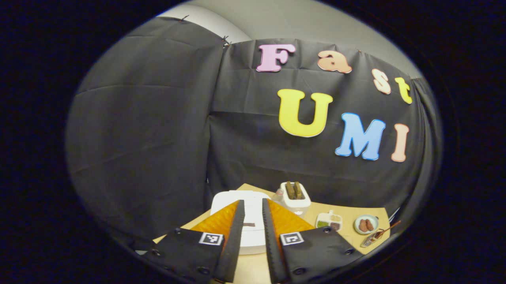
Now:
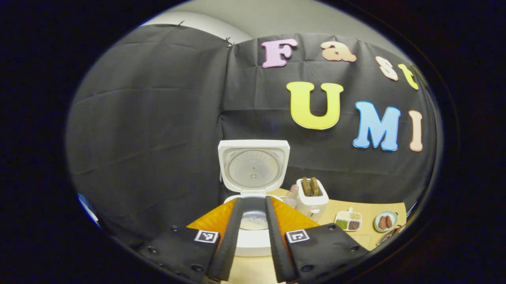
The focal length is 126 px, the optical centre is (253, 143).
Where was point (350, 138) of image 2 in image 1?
[333, 146]
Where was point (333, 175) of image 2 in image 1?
[314, 180]
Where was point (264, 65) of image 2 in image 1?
[258, 69]
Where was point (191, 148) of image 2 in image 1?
[179, 148]
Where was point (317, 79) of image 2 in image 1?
[308, 88]
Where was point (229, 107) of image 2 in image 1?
[218, 108]
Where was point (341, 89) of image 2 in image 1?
[331, 100]
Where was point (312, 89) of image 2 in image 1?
[302, 98]
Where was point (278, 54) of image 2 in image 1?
[273, 59]
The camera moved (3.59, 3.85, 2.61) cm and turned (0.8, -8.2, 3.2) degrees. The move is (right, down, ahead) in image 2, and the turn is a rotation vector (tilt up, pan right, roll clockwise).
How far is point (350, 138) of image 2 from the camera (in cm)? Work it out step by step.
In image 1: (333, 146)
Lens distortion: too large to triangulate
Depth ≈ 62.4 cm
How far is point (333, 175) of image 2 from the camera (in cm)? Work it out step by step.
In image 1: (314, 180)
Lens distortion: too large to triangulate
Depth ≈ 71.6 cm
